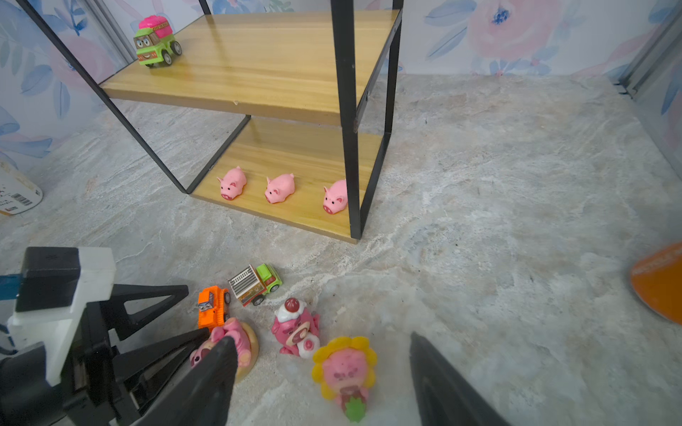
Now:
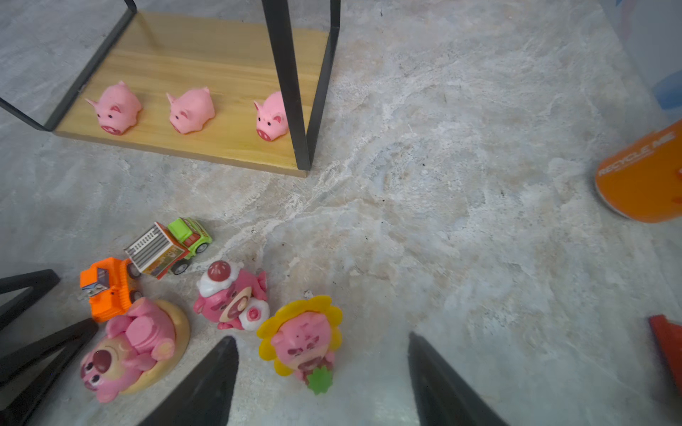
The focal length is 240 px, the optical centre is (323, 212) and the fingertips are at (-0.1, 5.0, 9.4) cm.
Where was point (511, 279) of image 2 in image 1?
[539, 361]
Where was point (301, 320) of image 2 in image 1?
[346, 352]
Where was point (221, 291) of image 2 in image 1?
[291, 320]
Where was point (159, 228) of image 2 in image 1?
[252, 269]
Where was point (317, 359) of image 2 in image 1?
[354, 387]
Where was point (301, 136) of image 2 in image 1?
[356, 213]
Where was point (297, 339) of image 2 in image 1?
[341, 367]
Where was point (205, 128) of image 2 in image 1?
[286, 200]
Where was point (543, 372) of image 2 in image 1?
out of view
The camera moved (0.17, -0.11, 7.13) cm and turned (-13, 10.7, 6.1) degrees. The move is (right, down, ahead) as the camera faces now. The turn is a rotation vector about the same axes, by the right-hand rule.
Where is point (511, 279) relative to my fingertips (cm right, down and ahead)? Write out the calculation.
Match in image 1: (539, 361)
Lens distortion: small
With the camera's turn undone = (539, 361) rotated by (13, -10.7, -6.1) degrees = (464, 265)
Shift in x = 464 - 511 = -47 px
Pixels from centre = 464 - 323 = 141 px
Depth = (focal length * move right - pixels from centre * move ahead) / shift = (240 * 0.17 - 141 * 7.13) / (-47) = (40.8 - 1005.33) / (-47) = -964.53 / (-47) = 20.5 cm
Right of the camera ≈ 16.2 cm
Down from the camera ≈ 5.4 cm
Offset = (right, down, depth) - fingertips = (16.2, 5.4, 20.5) - (-0.1, 5.0, 9.4) = (16.3, 0.4, 11.1) cm
Between the fingers? no
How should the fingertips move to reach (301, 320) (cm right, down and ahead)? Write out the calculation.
Match in image 1: (346, 352)
Lens distortion: small, but non-square pixels can throw off triangulation
Depth by eye ≈ 14.6 cm
Right of the camera ≈ -1.3 cm
Down from the camera ≈ 6.1 cm
Offset = (right, down, depth) - fingertips = (-1.3, 6.1, 14.6) - (-0.1, 5.0, 9.4) = (-1.2, 1.1, 5.2) cm
Between the fingers? no
